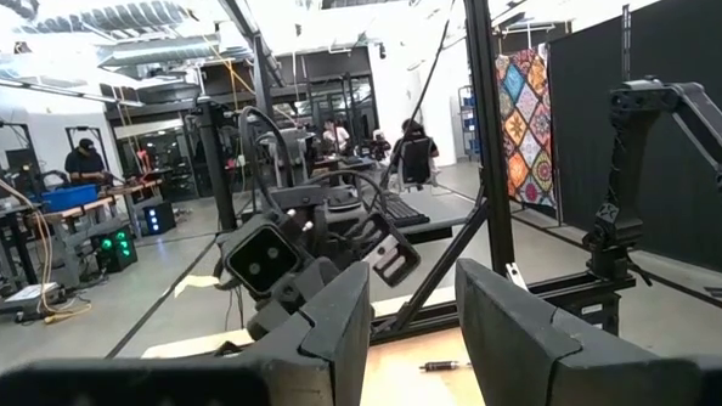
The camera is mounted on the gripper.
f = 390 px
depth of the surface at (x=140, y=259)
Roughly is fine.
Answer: roughly 473 cm
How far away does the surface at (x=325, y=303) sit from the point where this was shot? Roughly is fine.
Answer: roughly 8 cm
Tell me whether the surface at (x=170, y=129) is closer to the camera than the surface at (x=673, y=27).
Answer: no
